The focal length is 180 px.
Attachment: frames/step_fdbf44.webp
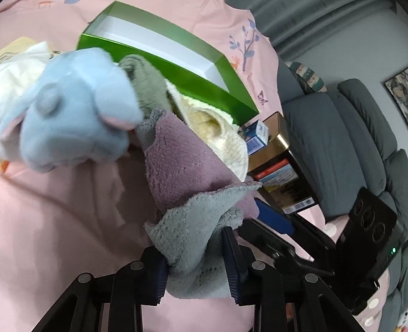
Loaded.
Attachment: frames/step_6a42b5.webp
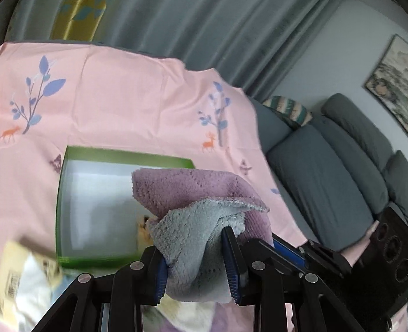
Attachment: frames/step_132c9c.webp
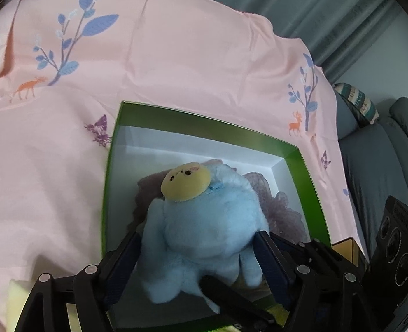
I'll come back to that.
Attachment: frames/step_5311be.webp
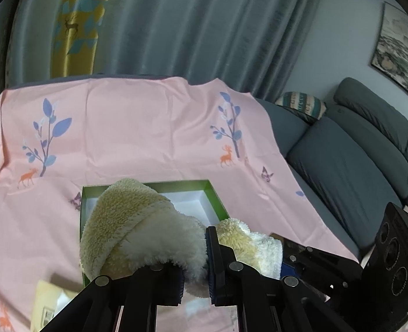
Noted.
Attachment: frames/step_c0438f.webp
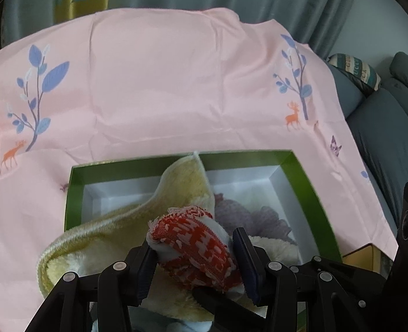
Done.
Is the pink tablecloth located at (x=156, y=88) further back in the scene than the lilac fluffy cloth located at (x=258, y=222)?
yes
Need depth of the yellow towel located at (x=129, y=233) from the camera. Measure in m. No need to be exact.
0.11
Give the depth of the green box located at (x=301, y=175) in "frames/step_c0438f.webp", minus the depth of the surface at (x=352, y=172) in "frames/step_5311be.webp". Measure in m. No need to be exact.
-0.42
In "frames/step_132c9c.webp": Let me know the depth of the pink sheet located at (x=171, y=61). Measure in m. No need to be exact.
0.30
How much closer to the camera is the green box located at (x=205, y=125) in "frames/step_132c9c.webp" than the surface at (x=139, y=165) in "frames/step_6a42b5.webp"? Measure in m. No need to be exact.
0.15
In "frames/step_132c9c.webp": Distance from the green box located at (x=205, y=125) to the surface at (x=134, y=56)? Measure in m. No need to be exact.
0.21
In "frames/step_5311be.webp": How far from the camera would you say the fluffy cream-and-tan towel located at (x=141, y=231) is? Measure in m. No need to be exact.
0.09
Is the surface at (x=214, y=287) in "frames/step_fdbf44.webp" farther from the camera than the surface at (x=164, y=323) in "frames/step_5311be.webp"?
no
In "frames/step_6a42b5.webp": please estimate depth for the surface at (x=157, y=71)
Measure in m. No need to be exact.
0.48
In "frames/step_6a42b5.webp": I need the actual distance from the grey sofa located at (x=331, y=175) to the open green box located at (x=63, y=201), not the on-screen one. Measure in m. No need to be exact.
1.02
